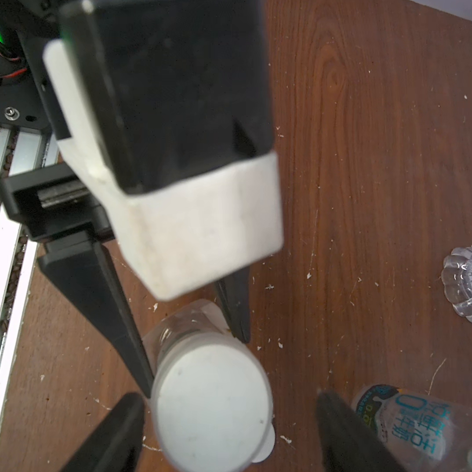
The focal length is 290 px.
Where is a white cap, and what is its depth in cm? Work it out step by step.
Location: (211, 393)
Edges: (153, 418), (271, 393)
Size in pixels = √((271 - 153)² + (418 - 393)²) = 121 px
Physical size ≈ 4.1 cm
Distance from the camera = focal length × physical size / size in pixels = 290 × 4.1 / 121 = 9.8 cm
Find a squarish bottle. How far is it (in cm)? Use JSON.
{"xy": [466, 460], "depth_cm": 20.3}
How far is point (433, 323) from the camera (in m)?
0.380
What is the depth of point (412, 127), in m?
0.453
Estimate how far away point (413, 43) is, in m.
0.502
